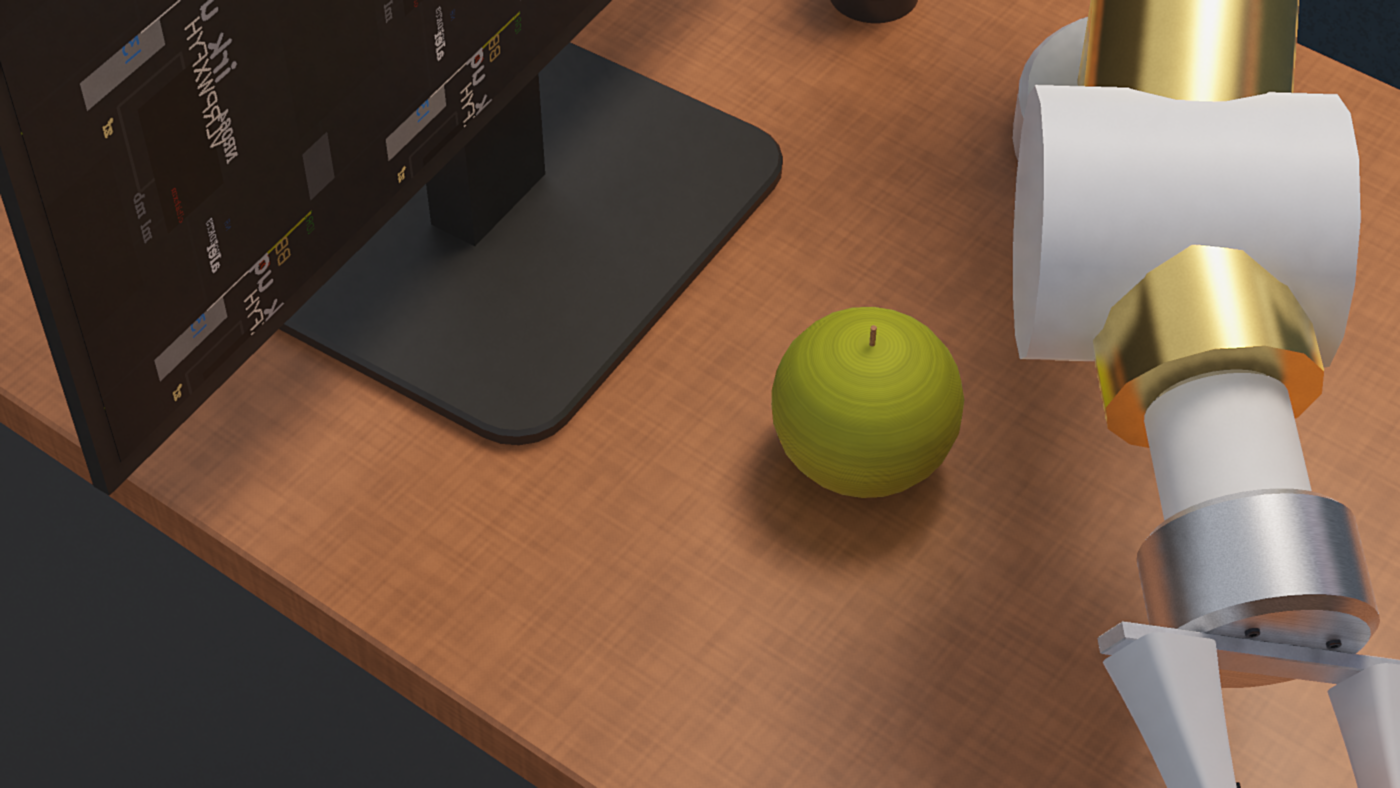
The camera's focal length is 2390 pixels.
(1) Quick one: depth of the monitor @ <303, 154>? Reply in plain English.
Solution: About 91.0 cm from the camera.
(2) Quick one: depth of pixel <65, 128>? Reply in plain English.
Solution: About 78.0 cm from the camera.
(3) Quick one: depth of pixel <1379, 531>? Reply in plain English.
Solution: About 99.7 cm from the camera.
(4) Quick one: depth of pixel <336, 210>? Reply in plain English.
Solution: About 94.9 cm from the camera.
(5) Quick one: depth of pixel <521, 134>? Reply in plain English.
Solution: About 107.8 cm from the camera.
